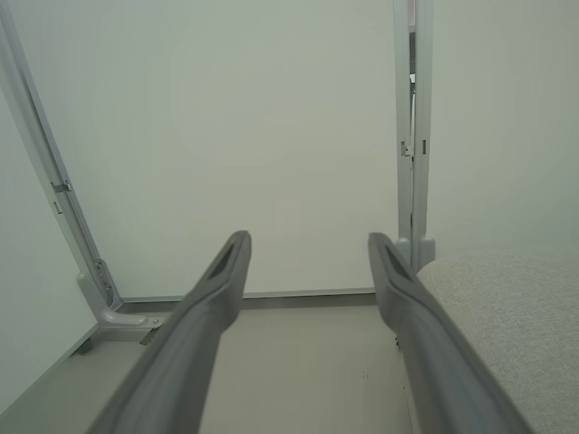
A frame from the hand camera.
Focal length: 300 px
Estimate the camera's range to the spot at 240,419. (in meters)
0.646 meters.
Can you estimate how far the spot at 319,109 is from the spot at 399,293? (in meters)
0.706 meters.
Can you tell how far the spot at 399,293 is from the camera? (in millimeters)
81 millimeters.
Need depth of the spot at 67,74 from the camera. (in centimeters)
77.5 centimeters.
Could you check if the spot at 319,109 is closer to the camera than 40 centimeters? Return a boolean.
False
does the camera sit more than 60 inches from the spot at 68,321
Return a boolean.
False
